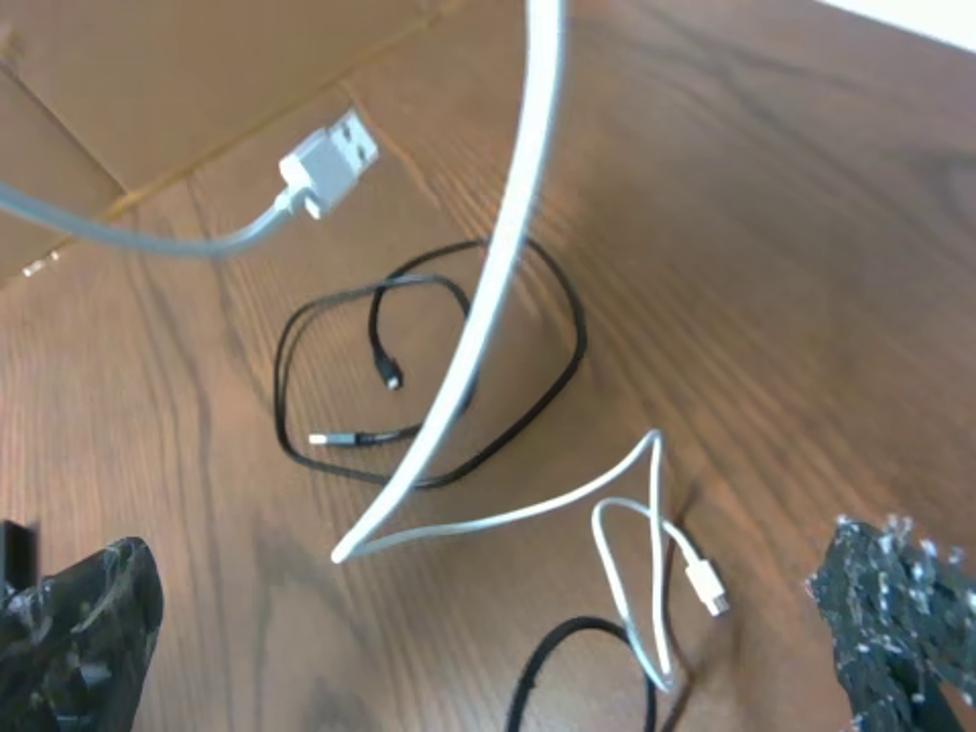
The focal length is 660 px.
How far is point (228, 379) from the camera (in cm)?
49.9
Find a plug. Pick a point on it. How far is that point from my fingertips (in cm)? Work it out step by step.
Where the fingertips would meet: at (472, 605), depth ≈ 9.5 cm
Plug: at (324, 169), depth ≈ 14.9 cm
Ahead = object depth - fingertip depth = 14.9 - 9.5 = 5.4 cm
Right of the fingertips ≈ -3.4 cm
Down from the fingertips ≈ -7.9 cm
Straight-line distance = sqrt(ahead^2 + right^2 + down^2) = sqrt(5.4^2 + (-3.4)^2 + (-7.9)^2) = 10.2 cm
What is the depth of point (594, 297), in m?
0.426
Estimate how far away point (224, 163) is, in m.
0.696
